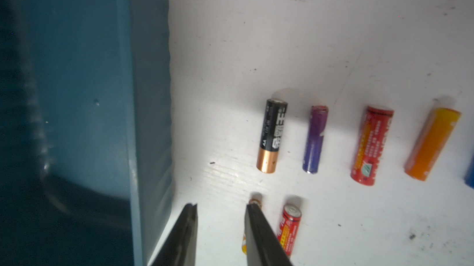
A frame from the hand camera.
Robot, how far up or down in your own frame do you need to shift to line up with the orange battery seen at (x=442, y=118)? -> 1.2 inches up.
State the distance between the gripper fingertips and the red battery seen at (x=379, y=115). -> The red battery seen at (x=379, y=115) is 4.2 inches away.
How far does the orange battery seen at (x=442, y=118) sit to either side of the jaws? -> From here, 5.1 inches to the right.
